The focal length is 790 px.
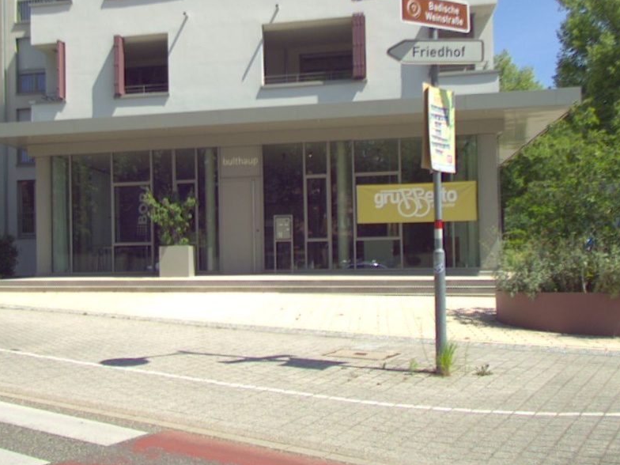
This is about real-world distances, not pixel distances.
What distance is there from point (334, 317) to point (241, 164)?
8.66m

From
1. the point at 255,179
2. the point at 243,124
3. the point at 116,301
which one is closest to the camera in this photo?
the point at 116,301

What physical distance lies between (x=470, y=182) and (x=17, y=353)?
14282 mm

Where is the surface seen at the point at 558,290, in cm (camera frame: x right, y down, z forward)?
(361, 84, 1256)

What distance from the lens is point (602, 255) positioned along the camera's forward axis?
41.7 ft

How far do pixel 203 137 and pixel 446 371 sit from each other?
47.3ft

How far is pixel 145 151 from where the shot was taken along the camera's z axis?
2185cm

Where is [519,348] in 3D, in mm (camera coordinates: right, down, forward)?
(2652, 1463, 10872)

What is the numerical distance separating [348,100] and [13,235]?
1597 centimetres

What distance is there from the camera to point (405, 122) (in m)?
21.2

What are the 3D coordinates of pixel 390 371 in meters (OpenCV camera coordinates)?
(0.84, 1.46, 8.85)

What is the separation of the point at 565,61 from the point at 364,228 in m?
20.2

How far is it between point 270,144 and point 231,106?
1.52m

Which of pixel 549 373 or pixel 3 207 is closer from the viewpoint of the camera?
pixel 549 373

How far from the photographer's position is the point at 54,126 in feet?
67.5

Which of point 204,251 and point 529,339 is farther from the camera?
point 204,251

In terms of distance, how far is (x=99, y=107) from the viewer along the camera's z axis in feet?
72.6

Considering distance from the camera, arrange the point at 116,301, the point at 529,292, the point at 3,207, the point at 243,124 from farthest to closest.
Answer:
the point at 3,207 → the point at 243,124 → the point at 116,301 → the point at 529,292

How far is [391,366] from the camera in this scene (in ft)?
29.6

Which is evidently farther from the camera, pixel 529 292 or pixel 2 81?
pixel 2 81

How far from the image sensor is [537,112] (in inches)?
810

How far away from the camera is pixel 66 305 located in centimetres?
1605

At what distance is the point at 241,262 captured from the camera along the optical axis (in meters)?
21.7
